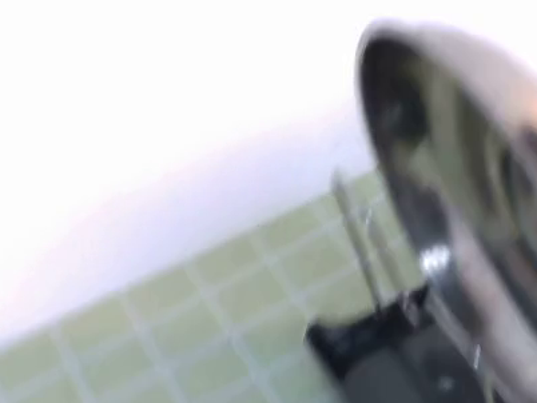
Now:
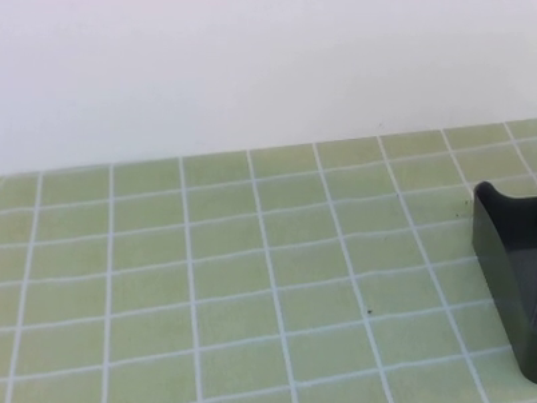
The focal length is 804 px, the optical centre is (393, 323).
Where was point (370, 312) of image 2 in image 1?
out of view
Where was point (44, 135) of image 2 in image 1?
out of view
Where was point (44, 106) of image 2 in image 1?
out of view
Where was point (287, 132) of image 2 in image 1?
[89, 291]
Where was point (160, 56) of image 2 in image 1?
out of view
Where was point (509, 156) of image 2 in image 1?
[330, 244]
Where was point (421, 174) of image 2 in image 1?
[247, 297]
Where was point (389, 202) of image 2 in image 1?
[223, 345]
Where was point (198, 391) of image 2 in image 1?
out of view
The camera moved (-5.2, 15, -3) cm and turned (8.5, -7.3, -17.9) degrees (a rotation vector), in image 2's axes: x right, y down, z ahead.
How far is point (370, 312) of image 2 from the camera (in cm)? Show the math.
Same point in image 1: out of view, so can't triangulate
Depth by eye ≈ 47.2 cm
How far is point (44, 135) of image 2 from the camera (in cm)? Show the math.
Same point in image 1: out of view, so can't triangulate
Depth by eye ≈ 56.1 cm
